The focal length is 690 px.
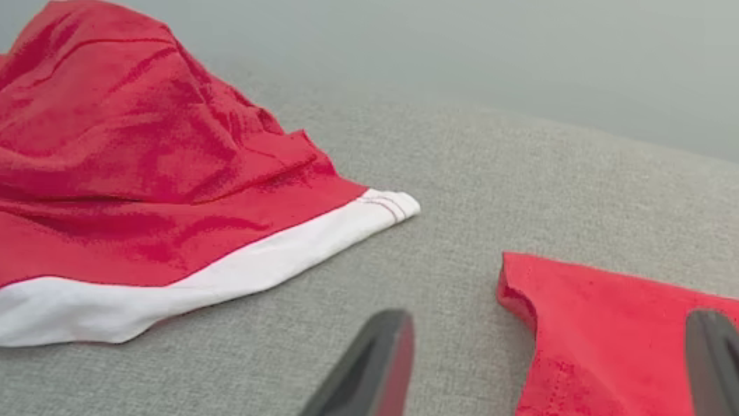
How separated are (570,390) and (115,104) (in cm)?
21.3

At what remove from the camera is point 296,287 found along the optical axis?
0.316 metres

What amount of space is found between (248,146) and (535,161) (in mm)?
175

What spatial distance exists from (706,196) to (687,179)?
0.073ft

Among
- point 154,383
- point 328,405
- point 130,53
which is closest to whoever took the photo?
point 328,405

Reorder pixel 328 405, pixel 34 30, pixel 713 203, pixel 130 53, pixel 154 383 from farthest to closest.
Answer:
pixel 713 203, pixel 34 30, pixel 130 53, pixel 154 383, pixel 328 405

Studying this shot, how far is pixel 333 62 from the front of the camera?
0.834 m

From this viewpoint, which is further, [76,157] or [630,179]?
[630,179]

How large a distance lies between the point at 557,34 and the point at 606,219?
0.422 m

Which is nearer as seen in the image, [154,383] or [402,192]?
[154,383]

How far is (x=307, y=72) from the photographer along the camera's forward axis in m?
0.525

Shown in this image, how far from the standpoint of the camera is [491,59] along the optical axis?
2.564ft

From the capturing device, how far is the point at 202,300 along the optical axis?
0.294 metres

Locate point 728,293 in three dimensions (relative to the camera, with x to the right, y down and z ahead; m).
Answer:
(0.187, 0.043, 0.327)

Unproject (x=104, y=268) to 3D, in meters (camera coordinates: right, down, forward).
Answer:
(-0.103, 0.025, 0.297)

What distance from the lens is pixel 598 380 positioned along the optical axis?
0.248 m

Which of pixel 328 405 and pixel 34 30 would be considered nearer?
pixel 328 405

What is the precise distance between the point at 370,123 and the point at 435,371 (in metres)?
0.218

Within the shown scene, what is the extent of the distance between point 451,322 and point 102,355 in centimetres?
13.8

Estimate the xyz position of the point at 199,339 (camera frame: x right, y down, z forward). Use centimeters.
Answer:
(-6.7, 5.3, 29.0)

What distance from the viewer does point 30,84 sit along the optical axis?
0.345 meters

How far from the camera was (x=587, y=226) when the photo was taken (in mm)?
371

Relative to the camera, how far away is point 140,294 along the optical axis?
284 millimetres
